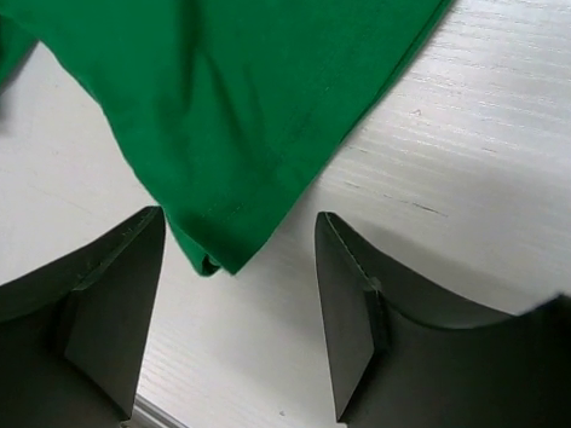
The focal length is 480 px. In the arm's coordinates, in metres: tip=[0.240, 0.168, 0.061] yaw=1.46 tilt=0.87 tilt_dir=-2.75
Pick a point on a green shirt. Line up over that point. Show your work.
Green shirt: at (220, 249)
Spot straight below the gripper: (296, 199)
Gap right in the picture ≈ -0.023 m
Gap up in the picture ≈ -0.020 m
Picture right, in the arm's axes = (cos(yaw), sin(yaw)) = (cos(1.46), sin(1.46)) = (0.111, 0.994)
Picture up, in the arm's axes = (-sin(yaw), cos(yaw)) = (-0.994, 0.111)
Move = gap right × picture right + gap up × picture up = -0.023 × (0.111, 0.994) + (-0.020) × (-0.994, 0.111) = (0.017, -0.025) m
New position = tip + move = (0.240, 0.168) + (0.017, -0.025) = (0.257, 0.143) m
Length of the move = √(0.017² + (-0.025)²) = 0.030 m
Already lined up (within 0.02 m)? 0.030 ≥ 0.02, so no
